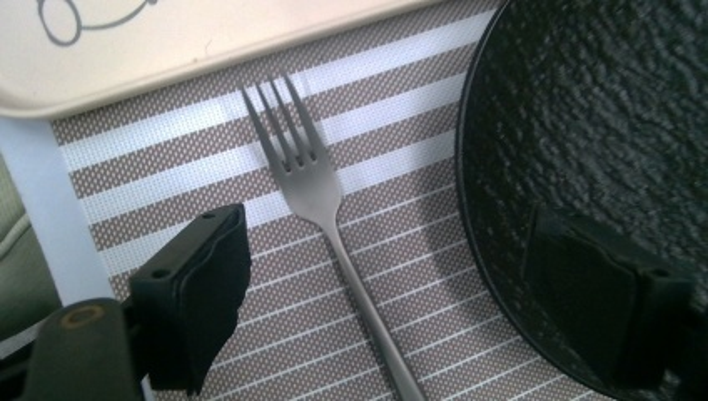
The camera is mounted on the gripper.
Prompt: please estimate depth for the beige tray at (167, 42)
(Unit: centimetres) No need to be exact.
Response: Maybe 15 centimetres.

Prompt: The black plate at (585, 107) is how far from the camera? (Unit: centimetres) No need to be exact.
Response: That's 16 centimetres.

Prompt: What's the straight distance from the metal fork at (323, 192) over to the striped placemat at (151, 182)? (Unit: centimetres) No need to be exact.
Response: My estimate is 7 centimetres.

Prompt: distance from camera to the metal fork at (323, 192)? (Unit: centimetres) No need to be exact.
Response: Roughly 16 centimetres from the viewpoint.

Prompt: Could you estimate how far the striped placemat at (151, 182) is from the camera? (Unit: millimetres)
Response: 148 millimetres, roughly.

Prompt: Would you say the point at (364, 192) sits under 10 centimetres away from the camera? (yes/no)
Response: No.

